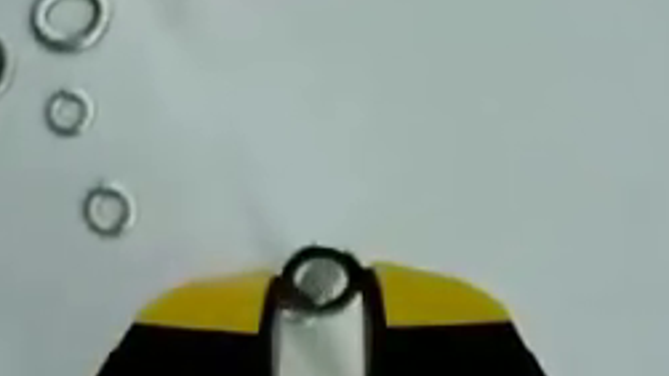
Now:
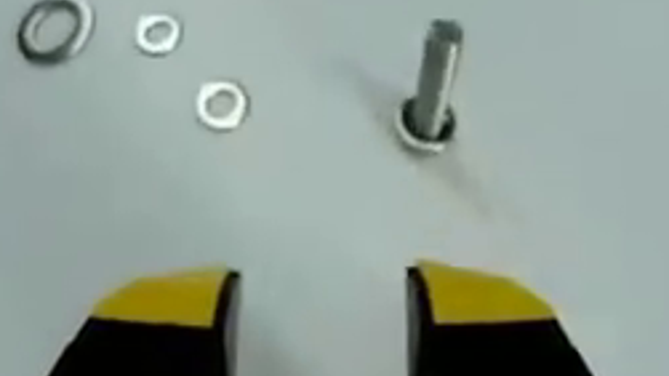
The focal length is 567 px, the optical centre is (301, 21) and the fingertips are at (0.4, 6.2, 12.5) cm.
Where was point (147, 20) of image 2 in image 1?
[64, 90]
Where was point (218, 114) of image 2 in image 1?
[105, 217]
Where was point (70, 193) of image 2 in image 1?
out of view
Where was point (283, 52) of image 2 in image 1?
[190, 169]
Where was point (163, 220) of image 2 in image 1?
[37, 320]
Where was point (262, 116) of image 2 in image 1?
[144, 232]
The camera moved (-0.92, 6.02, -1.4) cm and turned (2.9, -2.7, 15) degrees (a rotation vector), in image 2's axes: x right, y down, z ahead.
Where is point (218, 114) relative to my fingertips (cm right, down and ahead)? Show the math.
Same point in image 1: (105, 217)
Lens distortion: too large to triangulate
Depth ≈ 19.5 cm
Right of the camera = (x - centre x) · depth / focal length = (218 - 301) · 19.5 / 567 = -2.9 cm
Down from the camera = (y - centre y) · depth / focal length = (114 - 21) · 19.5 / 567 = 3.2 cm
From the fingertips = (right, down, depth) - fingertips = (-2.9, 3.2, 19.5) - (0.4, 6.2, 12.5) = (-3.3, -3.0, 7.0) cm
Between the fingers? no
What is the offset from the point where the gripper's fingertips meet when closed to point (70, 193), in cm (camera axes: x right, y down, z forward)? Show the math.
Same point in image 1: out of view, so can't triangulate
Depth ≈ 18.1 cm
Right of the camera ≈ -8.1 cm
Down from the camera ≈ 6.1 cm
From the fingertips = (right, down, depth) - fingertips = (-8.1, 6.1, 18.1) - (0.4, 6.2, 12.5) = (-8.5, -0.1, 5.6) cm
Between the fingers? no
